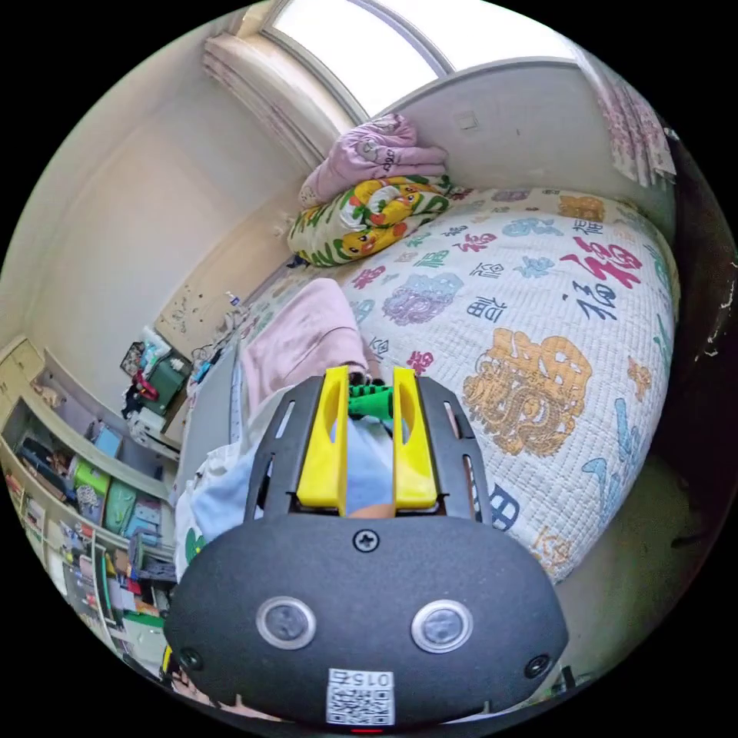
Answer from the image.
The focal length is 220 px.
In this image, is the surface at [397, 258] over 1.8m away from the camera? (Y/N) N
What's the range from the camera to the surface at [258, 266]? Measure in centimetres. The camera is separated from the surface at [258, 266] by 205.9cm.
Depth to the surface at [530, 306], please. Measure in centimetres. The surface at [530, 306] lies at roughly 39.2cm from the camera.
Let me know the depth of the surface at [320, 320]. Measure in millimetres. Looking through the camera, the surface at [320, 320] is about 470mm away.
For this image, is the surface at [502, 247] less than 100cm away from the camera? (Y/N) Y
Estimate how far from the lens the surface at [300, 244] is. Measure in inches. The surface at [300, 244] has a depth from the camera of 55.1in.
